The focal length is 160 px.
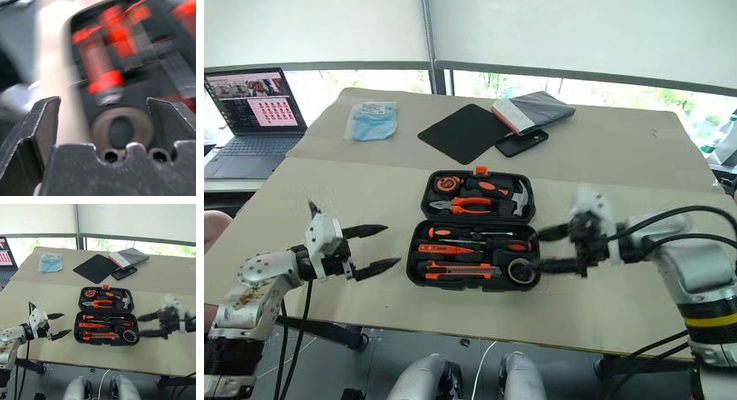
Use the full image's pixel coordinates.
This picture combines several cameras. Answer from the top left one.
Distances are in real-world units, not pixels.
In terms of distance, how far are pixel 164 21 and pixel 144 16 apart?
32 mm

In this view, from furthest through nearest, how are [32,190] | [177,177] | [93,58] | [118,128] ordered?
[93,58] > [118,128] > [32,190] > [177,177]

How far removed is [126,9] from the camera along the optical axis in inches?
10.21

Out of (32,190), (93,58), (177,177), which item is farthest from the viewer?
(93,58)

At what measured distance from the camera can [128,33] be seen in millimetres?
234

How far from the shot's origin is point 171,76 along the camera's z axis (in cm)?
19.0

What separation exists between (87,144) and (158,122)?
5.4 centimetres

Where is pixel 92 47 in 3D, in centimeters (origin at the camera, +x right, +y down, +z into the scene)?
(-0.7, -7.6, 23.9)

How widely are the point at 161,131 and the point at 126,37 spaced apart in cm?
17.6

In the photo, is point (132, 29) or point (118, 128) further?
point (132, 29)

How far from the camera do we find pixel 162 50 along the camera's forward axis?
0.674 ft

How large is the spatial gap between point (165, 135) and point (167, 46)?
6.20 inches

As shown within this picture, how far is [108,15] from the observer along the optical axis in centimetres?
26.2

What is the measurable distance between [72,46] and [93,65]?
0.06 metres

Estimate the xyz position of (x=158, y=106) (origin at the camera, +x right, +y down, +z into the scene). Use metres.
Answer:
(0.034, 0.005, 0.091)

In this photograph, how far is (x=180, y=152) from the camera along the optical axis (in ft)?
0.17

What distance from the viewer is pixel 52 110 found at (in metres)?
0.08

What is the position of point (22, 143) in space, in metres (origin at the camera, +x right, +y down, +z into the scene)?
(-0.028, 0.017, 0.060)

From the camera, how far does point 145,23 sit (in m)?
0.23

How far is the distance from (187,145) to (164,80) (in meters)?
0.15

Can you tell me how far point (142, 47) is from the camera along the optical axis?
0.707ft

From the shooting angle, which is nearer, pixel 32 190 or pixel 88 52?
pixel 32 190

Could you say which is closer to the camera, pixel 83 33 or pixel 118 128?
pixel 118 128
